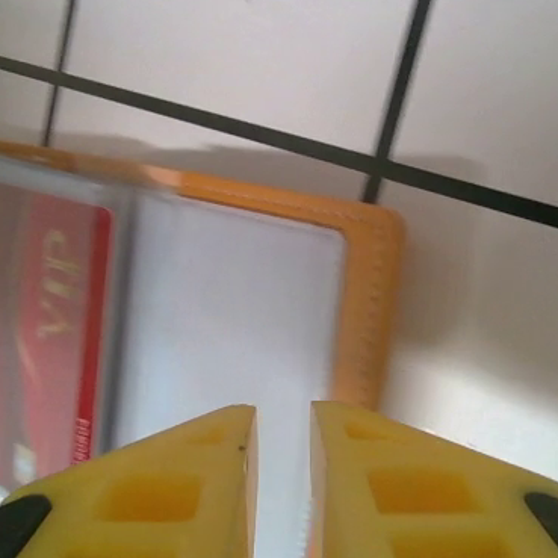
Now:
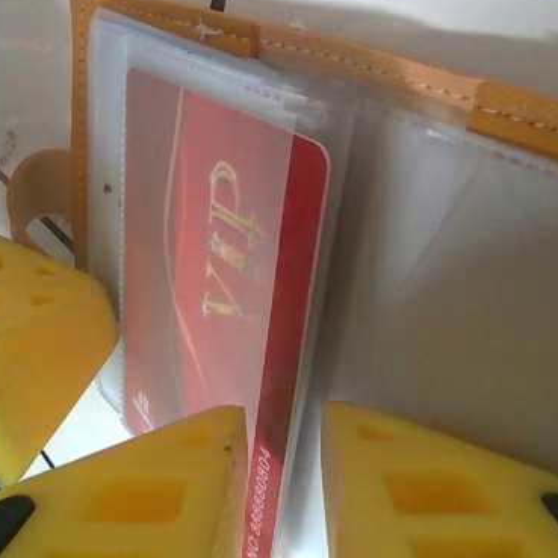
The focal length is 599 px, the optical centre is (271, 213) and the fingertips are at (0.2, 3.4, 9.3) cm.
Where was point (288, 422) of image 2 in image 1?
[95, 390]
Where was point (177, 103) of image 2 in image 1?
[22, 200]
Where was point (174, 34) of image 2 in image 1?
[18, 159]
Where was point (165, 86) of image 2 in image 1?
[14, 190]
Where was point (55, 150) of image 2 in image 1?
out of view
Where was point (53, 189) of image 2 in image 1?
out of view
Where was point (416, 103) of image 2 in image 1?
[154, 185]
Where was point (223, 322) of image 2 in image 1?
[54, 338]
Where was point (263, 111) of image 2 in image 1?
[79, 196]
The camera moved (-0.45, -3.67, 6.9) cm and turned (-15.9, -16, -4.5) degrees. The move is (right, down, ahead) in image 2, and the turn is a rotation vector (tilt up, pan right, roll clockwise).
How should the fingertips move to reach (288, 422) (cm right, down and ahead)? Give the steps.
In image 1: (95, 390)
Lens distortion: small
With the camera's turn undone = (95, 390) rotated by (15.9, 16, 4.5) degrees = (265, 208)
Parallax in y = 208 - 422 = -214 px
Pixels from centre = 208 - 213 = -5 px
Depth = (focal length · move down - pixels from centre · move ahead) / parallax = (599 · (-3.67) - (-5) · 6.9) / (-214) = (-2198.33 - (-34.5)) / (-214) = -2163.83 / (-214) = 10.1 cm
Right of the camera = (x - centre x) · depth / focal length = (288 - 271) · 10.1 / 599 = 0.3 cm
Down from the camera = (y - centre y) · depth / focal length = (422 - 213) · 10.1 / 599 = 3.5 cm
From the fingertips = (right, down, depth) - fingertips = (0.3, 3.5, 10.1) - (0.2, 3.4, 9.3) = (0.1, 0.1, 0.8) cm
Is that point where the fingertips would close? maybe
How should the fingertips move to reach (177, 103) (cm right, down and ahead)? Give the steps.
In image 1: (22, 200)
Lens distortion: small
With the camera's turn undone = (22, 200) rotated by (15.9, 16, 4.5) degrees = (204, 22)
Parallax in y = 22 - 103 = -81 px
Pixels from centre = 22 - 213 = -191 px
Depth = (focal length · move down - pixels from centre · move ahead) / parallax = (599 · (-3.67) - (-191) · 6.9) / (-81) = (-2198.33 - (-1317.9)) / (-81) = -880.43 / (-81) = 10.9 cm
Right of the camera = (x - centre x) · depth / focal length = (177 - 271) · 10.9 / 599 = -1.7 cm
Down from the camera = (y - centre y) · depth / focal length = (103 - 213) · 10.9 / 599 = -2.0 cm
From the fingertips = (right, down, depth) - fingertips = (-1.7, -2.0, 10.9) - (0.2, 3.4, 9.3) = (-1.9, -5.4, 1.6) cm
Is that point where the fingertips would close? no
